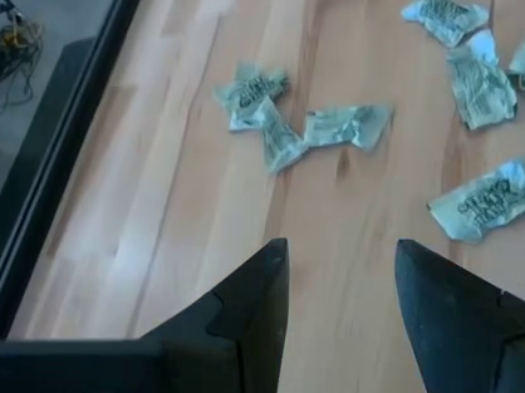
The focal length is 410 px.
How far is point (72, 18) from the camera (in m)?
2.36
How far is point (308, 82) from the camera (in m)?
0.29
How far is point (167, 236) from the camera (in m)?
0.30
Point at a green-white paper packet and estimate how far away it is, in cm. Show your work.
Pixel: (480, 207)
Edge pixels: (479, 178), (503, 225)
Size in pixels = √((503 - 479)² + (225 - 178)²) = 53 px
Real size ≈ 2.7 cm
Depth = focal length × real size / size in pixels = 410 × 2.7 / 53 = 20.9 cm
